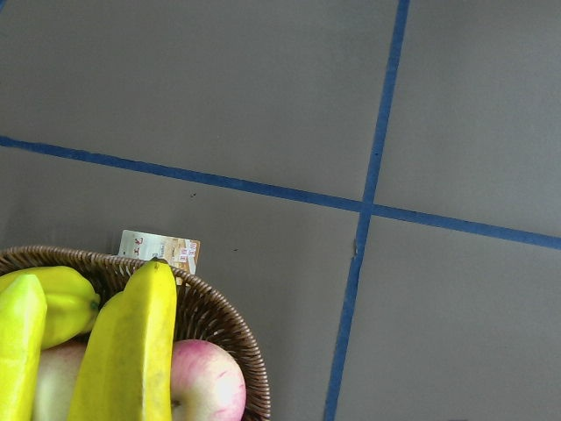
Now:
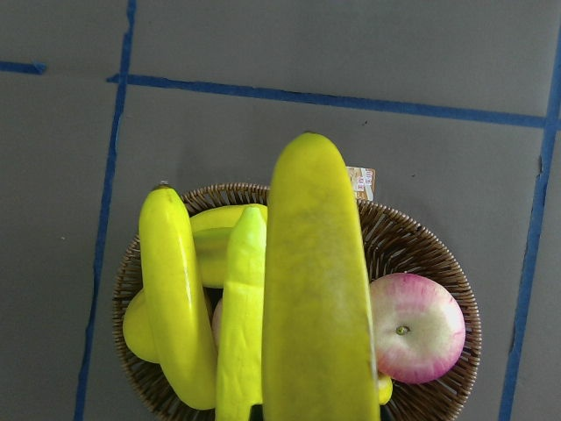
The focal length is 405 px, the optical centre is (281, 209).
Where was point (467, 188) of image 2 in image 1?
[285, 265]
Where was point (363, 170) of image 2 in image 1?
[187, 241]
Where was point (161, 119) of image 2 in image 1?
out of view
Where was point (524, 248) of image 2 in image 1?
[337, 330]
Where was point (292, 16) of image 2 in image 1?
[133, 87]
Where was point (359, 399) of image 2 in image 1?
out of view
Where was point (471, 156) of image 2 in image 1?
[290, 234]
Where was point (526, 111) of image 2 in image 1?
[344, 194]
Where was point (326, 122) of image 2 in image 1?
[156, 191]
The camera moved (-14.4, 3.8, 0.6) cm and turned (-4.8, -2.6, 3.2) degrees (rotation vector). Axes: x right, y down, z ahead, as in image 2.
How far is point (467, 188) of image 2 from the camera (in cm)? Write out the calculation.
Same point in image 1: (285, 265)
Lens distortion: small
Corrected for the turn = (285, 265) rotated by (4.8, 2.6, -3.2) degrees = (305, 230)
Shift in x = 305 − 467 = -162 px
Pixels from centre = 305 − 281 = 24 px
Depth = (focal length × move right − pixels from centre × move ahead) / shift = (405 × (-14.4) − 24 × 0.6) / (-162) = (-5832 − 14.4) / (-162) = -5846.4 / (-162) = 36.1 cm
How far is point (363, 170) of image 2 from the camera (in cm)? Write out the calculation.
Same point in image 1: (187, 241)
Lens distortion: small
Corrected for the turn = (187, 241) rotated by (4.8, 2.6, -3.2) degrees = (207, 211)
Shift in x = 207 − 363 = -156 px
Pixels from centre = 207 − 281 = -74 px
Depth = (focal length × move right − pixels from centre × move ahead) / shift = (405 × (-14.4) − (-74) × 0.6) / (-156) = (-5832 − (-44.4)) / (-156) = -5787.6 / (-156) = 37.1 cm
